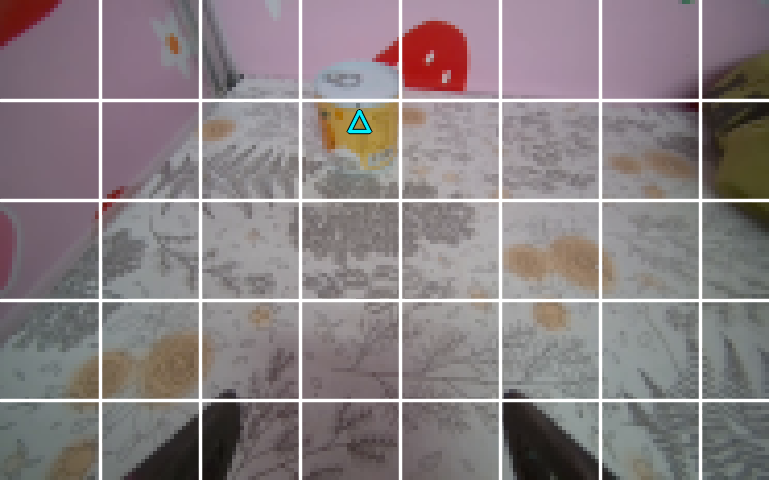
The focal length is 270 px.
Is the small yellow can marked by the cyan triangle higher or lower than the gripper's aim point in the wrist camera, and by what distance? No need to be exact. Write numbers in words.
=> Eight centimetres up
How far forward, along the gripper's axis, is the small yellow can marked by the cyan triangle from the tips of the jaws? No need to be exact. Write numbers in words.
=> Seventeen centimetres
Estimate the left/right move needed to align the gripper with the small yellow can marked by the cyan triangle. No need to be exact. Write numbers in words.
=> One centimetre left
